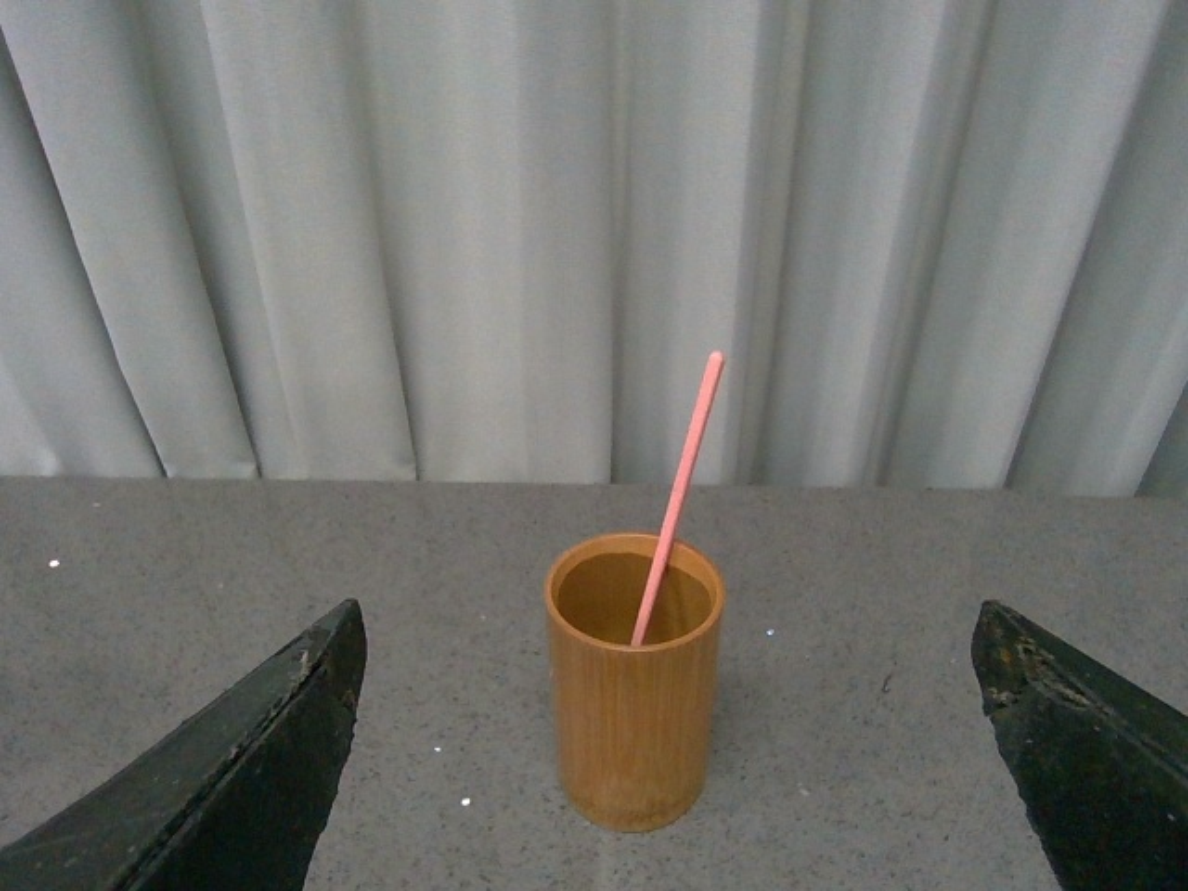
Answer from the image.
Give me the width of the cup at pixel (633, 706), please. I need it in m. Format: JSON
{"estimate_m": 0.074}
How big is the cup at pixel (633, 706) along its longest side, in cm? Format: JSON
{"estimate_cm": 14.9}
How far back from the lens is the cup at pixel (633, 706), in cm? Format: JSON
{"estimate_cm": 32.4}
